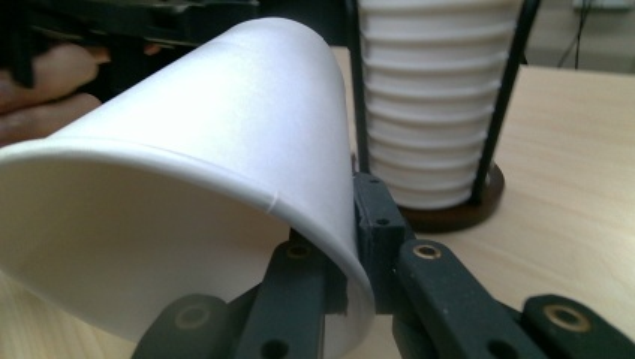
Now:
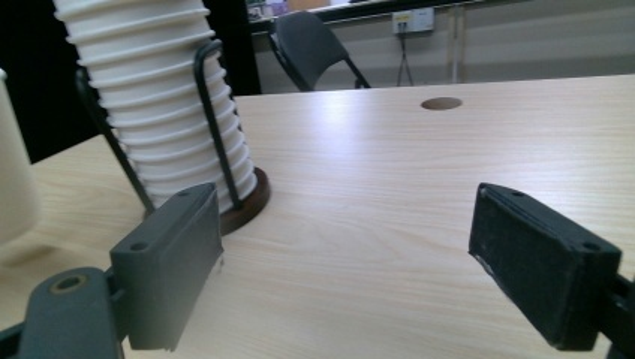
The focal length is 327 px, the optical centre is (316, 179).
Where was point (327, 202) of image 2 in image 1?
[603, 226]
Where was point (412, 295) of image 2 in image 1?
out of view
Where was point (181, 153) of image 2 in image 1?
[449, 117]
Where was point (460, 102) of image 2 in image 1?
out of view
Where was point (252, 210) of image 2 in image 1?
[487, 208]
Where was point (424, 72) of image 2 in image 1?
[599, 61]
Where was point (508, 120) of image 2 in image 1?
out of view
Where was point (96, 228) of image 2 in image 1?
hidden
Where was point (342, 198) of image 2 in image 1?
[628, 225]
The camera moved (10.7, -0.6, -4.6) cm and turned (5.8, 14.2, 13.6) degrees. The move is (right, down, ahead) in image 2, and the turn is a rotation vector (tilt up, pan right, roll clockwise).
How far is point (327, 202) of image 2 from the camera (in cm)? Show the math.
Match in image 1: (603, 226)
Lens distortion: small
With the camera's turn undone = (603, 226) rotated by (-5.8, -14.2, -13.6) degrees = (491, 200)
Parallax in x = 491 - 327 = 164 px
Pixels from centre = 491 - 316 = 175 px
Depth = (focal length · move right - pixels from centre · move ahead) / parallax = (327 · 10.7 - 175 · (-4.6)) / 164 = (3498.9 - (-805)) / 164 = 4303.9 / 164 = 26.2 cm
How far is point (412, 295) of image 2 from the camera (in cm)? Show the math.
Match in image 1: out of view, so can't triangulate
Estimated depth ≈ 16.9 cm
